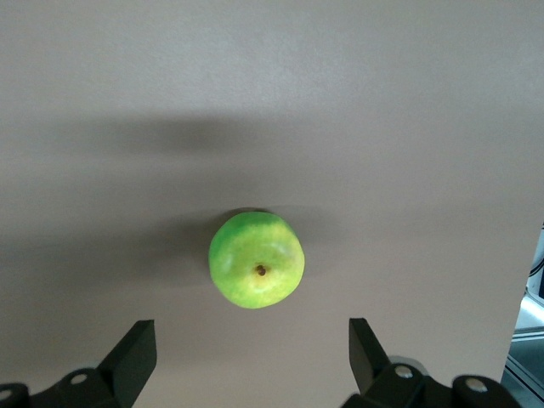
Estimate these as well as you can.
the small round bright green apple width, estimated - 78 mm
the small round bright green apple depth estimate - 259 mm
